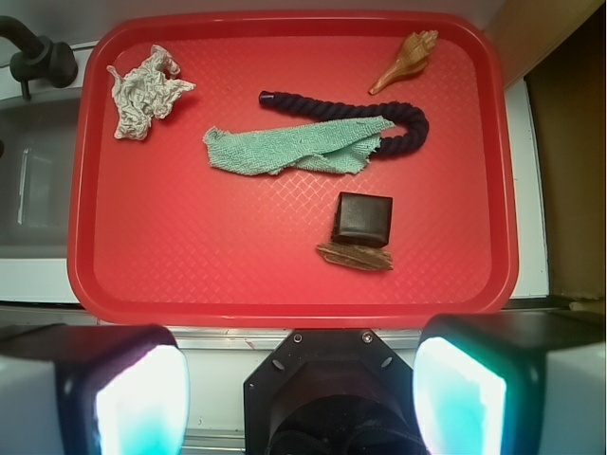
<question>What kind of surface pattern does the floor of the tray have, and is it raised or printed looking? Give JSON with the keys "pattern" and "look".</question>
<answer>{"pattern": "small crisscross diamond-like texture", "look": "raised"}</answer>
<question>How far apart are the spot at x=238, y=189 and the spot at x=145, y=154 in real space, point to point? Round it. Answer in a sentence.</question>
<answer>A string stretched from the spot at x=238, y=189 to the spot at x=145, y=154 would measure 10 cm.</answer>
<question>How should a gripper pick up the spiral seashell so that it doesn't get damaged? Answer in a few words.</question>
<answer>Gently, around its wider end</answer>
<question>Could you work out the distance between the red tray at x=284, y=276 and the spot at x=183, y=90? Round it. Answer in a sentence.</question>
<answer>Between the red tray at x=284, y=276 and the spot at x=183, y=90, the distance is 21 cm.</answer>
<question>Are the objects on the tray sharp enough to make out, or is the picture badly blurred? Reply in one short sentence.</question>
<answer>The objects on the tray are sharp enough to make out clearly.</answer>
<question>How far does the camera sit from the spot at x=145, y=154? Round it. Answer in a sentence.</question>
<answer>The z-distance from the camera to the spot at x=145, y=154 is 32 cm.</answer>
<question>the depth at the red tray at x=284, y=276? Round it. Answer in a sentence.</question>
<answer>Judging by eye, the red tray at x=284, y=276 is 30 cm from the camera.</answer>
